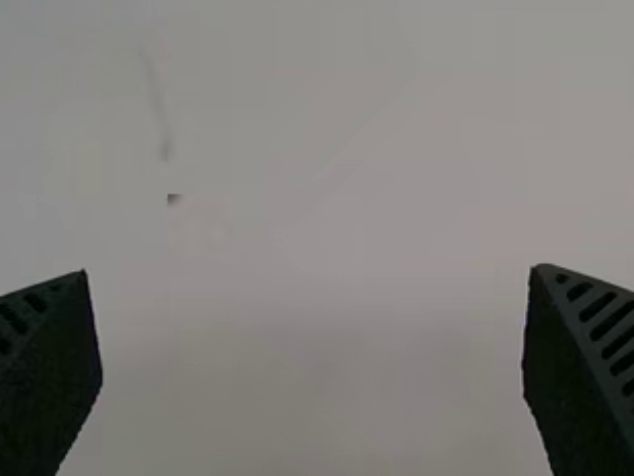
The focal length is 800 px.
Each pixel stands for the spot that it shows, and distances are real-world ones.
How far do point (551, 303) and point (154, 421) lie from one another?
18.1 centimetres

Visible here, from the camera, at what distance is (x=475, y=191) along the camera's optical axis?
0.362m

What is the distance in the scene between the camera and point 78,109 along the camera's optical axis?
14.87 inches

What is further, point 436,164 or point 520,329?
point 436,164

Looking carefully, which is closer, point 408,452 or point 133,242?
point 408,452

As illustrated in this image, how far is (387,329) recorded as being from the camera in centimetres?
30.3

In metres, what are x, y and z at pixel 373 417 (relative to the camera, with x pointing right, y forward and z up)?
(0.020, 0.275, -0.063)

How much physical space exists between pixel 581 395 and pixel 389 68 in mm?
336

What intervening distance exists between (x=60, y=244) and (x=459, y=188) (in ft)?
0.566

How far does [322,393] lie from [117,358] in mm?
73

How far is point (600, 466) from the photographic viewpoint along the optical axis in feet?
0.320

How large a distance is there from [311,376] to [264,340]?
23 millimetres

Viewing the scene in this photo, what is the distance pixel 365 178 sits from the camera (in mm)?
361

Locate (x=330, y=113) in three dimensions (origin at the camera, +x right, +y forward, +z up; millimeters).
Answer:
(7, 392, 60)

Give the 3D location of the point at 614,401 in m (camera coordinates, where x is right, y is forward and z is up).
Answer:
(0.037, 0.096, -0.020)

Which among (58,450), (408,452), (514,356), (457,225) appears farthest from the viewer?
(457,225)

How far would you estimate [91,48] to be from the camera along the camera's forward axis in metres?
0.412

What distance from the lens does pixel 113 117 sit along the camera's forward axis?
37.5cm

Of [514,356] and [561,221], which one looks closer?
[514,356]

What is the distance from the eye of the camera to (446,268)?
327 mm

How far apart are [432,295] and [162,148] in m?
0.139

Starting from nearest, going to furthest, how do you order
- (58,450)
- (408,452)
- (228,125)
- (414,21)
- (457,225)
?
1. (58,450)
2. (408,452)
3. (457,225)
4. (228,125)
5. (414,21)

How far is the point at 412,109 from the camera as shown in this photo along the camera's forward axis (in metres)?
0.399
